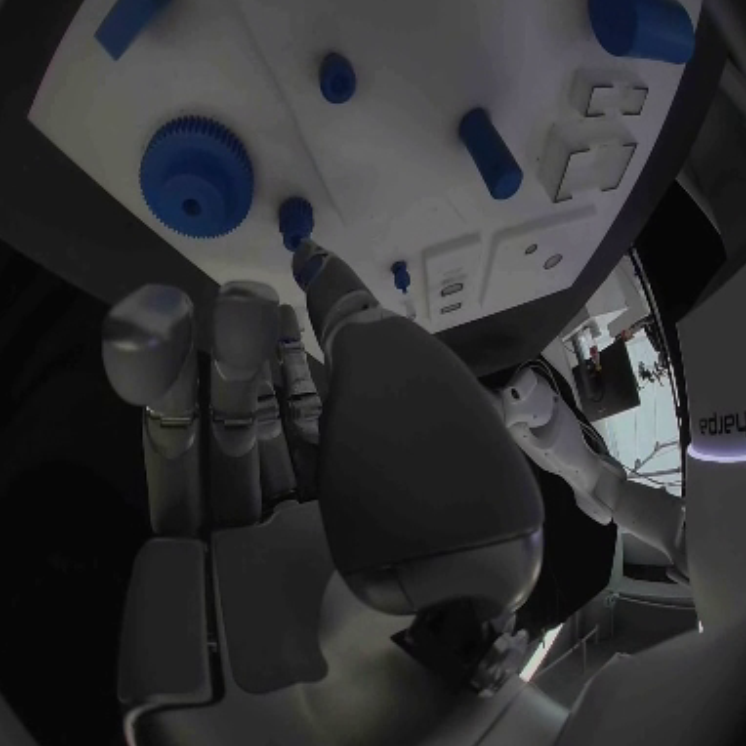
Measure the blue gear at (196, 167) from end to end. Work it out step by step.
Actual size ≈ 5.1 cm
Edge pixels: (196, 118), (196, 237)
Size in pixels = 237 − 118 = 119 px
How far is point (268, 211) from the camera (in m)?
0.149
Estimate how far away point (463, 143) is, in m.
0.112
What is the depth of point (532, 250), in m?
0.206
